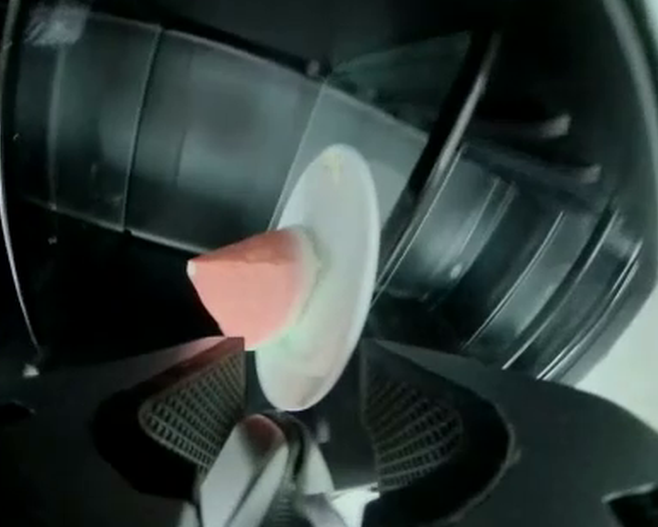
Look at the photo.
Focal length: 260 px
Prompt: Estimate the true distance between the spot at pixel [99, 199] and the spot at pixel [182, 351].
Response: About 339 millimetres

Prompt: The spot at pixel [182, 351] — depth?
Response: About 70 millimetres

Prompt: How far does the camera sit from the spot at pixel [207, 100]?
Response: About 236 millimetres

